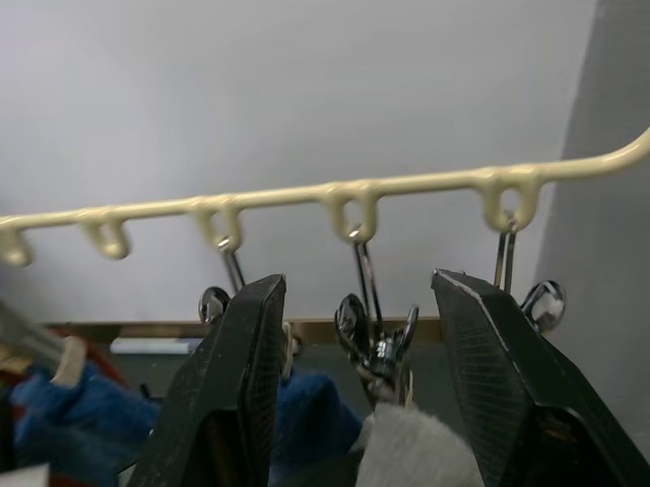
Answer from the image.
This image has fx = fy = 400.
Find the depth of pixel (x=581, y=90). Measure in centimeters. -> approximately 74.2 centimeters
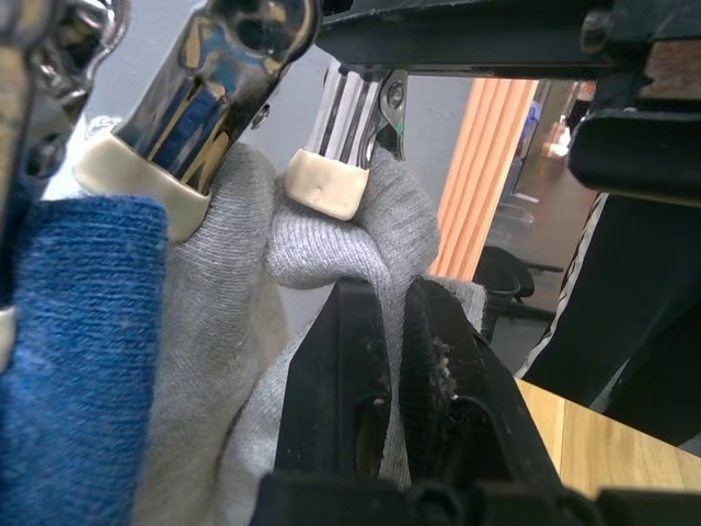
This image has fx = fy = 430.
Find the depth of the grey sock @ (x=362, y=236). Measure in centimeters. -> approximately 9.6 centimeters
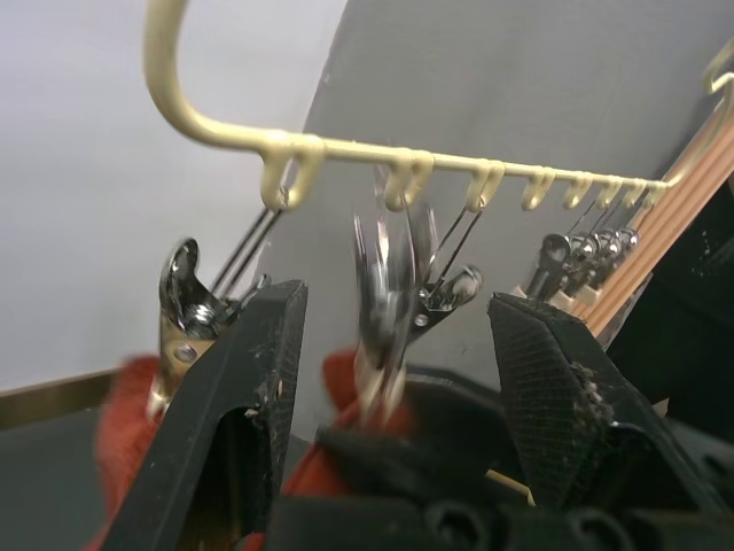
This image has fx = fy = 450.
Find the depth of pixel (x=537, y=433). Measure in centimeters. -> approximately 7.9 centimeters
